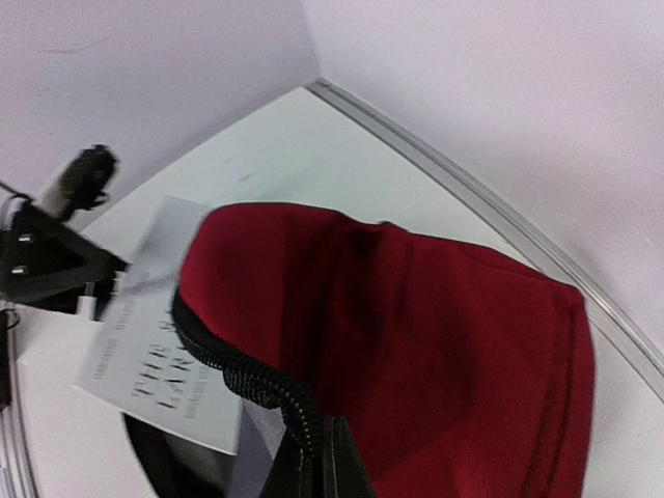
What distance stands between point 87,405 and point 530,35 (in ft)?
2.079

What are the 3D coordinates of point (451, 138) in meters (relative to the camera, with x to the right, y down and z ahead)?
(0.168, -0.147, 0.437)

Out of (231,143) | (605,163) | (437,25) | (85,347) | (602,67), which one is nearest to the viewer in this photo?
(602,67)

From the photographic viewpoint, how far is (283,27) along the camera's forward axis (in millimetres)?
557

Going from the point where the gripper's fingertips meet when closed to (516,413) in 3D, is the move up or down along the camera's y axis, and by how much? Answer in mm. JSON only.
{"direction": "down", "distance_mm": 78}

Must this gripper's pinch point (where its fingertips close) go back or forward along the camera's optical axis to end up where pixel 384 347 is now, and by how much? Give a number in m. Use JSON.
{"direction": "forward", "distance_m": 0.200}

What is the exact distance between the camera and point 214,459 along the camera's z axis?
29.4 centimetres

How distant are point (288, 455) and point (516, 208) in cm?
42.4

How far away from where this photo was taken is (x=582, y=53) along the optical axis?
0.205 metres

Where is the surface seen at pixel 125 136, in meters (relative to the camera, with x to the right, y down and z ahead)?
(-0.344, -0.196, 0.530)

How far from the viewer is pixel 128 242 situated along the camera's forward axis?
497mm

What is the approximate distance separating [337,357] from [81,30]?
0.560 m

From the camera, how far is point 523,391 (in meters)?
0.244

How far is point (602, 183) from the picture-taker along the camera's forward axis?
10.32 inches

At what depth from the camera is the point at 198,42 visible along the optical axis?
49.5 cm

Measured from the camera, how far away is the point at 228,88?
0.586m

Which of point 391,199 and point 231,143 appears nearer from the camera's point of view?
point 391,199

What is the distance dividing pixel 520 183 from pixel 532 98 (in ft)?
0.378

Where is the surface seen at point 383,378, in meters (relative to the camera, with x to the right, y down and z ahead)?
(0.048, 0.106, 0.280)

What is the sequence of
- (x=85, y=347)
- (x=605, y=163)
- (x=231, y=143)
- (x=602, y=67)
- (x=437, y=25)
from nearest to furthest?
(x=602, y=67), (x=605, y=163), (x=437, y=25), (x=85, y=347), (x=231, y=143)

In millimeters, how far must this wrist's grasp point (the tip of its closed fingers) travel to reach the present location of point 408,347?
212

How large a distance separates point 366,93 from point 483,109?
0.252 metres

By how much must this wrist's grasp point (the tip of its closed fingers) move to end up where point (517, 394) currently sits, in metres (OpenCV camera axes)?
(0.153, 0.065, 0.149)

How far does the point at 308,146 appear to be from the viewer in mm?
519

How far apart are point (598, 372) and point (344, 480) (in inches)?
13.65

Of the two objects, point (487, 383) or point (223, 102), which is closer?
point (487, 383)

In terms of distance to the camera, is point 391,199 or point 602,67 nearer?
point 602,67
